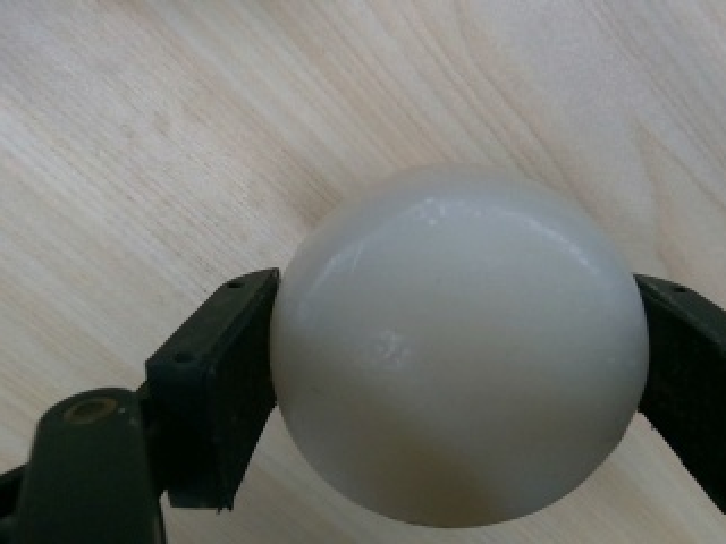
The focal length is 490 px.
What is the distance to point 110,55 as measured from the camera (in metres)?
0.127

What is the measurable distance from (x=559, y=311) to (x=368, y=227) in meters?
0.032

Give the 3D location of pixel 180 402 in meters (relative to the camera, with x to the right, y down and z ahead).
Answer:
(-0.024, 0.018, 0.069)

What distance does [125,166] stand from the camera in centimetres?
13.5

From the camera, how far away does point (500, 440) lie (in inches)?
3.14

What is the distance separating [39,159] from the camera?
135mm

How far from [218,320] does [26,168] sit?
3.67 inches

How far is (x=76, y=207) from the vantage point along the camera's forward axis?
138 millimetres

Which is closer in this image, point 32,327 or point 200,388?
point 200,388

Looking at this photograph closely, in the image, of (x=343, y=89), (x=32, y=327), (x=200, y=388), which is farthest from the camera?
(x=32, y=327)

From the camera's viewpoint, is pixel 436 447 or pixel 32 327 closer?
pixel 436 447

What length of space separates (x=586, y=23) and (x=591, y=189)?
42mm

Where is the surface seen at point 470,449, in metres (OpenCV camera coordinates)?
(0.018, 0.030, 0.081)

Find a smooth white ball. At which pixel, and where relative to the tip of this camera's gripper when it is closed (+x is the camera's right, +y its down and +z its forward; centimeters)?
[459, 345], offset (-0.3, 0.5, -3.5)

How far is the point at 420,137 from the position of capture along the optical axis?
129 millimetres

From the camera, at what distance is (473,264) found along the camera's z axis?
7.3 centimetres

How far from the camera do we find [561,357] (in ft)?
0.247

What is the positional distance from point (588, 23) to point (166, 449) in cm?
13.0
